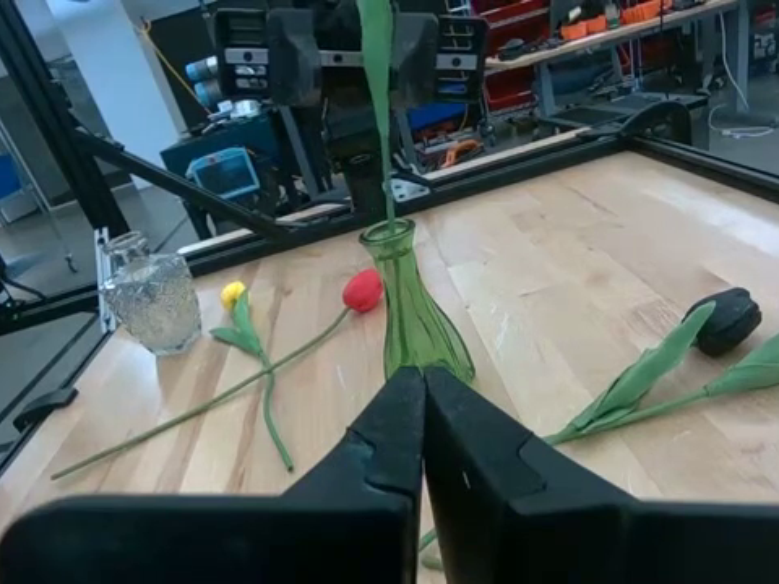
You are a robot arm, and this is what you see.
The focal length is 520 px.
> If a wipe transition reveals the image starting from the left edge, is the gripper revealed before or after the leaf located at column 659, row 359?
before
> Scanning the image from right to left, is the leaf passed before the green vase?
yes
